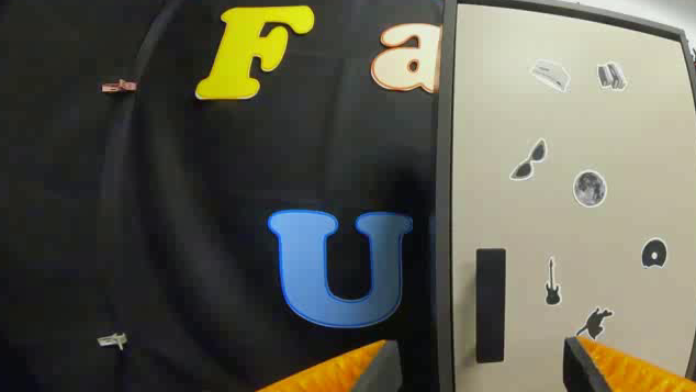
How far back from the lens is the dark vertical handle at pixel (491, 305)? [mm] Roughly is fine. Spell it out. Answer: three hundred fifteen millimetres
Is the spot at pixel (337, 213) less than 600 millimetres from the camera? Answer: no
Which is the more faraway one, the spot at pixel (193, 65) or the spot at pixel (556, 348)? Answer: the spot at pixel (193, 65)
